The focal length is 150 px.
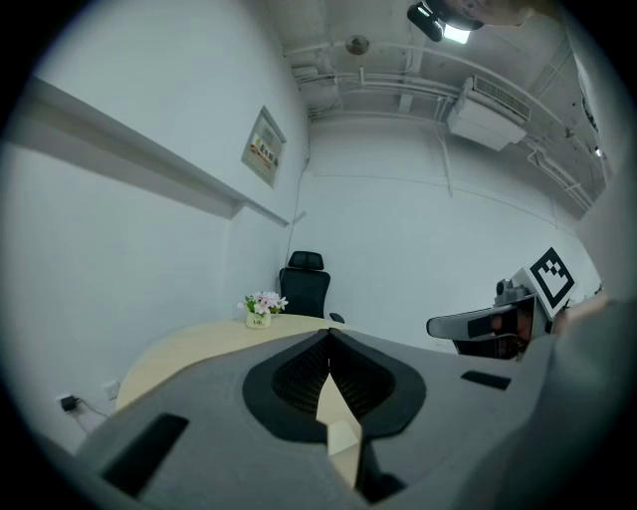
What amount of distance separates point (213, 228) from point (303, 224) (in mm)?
926

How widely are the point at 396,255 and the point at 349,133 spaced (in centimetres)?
164.8

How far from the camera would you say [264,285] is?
132.7cm

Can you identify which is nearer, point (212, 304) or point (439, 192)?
point (212, 304)

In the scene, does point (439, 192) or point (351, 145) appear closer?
point (439, 192)

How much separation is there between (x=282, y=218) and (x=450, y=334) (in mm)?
1474

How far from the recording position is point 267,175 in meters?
1.152

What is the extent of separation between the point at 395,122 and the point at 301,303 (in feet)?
8.507

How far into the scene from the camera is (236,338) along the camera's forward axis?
1.738 feet

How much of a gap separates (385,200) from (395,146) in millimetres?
793

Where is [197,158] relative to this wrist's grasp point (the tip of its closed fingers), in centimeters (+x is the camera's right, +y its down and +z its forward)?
(-60.4, -51.3, 41.4)

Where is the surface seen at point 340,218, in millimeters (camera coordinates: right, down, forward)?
(195, -382, 1549)

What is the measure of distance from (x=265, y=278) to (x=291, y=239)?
1.670 ft

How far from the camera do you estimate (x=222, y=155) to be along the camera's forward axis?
65.9 centimetres

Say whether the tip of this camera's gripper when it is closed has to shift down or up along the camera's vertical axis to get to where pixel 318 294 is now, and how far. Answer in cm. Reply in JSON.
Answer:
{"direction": "down", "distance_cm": 33.1}

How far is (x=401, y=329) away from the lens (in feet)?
4.312

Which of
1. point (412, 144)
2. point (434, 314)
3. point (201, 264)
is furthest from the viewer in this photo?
point (412, 144)

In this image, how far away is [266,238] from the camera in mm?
1297

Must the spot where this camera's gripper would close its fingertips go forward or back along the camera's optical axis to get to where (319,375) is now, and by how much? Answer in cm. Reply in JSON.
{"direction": "back", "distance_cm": 2.1}

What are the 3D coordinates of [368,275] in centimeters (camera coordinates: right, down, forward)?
(45.6, 20.2, 143.7)

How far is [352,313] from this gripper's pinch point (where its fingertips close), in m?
1.449

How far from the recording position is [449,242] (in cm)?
130.2

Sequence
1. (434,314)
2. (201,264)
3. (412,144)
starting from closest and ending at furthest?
(201,264) < (434,314) < (412,144)

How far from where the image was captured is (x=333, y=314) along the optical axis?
125.7cm

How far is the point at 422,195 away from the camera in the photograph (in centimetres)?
140.9

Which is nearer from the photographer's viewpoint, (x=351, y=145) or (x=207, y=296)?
(x=207, y=296)

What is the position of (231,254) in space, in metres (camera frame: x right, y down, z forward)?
(-0.638, -0.003, 0.965)
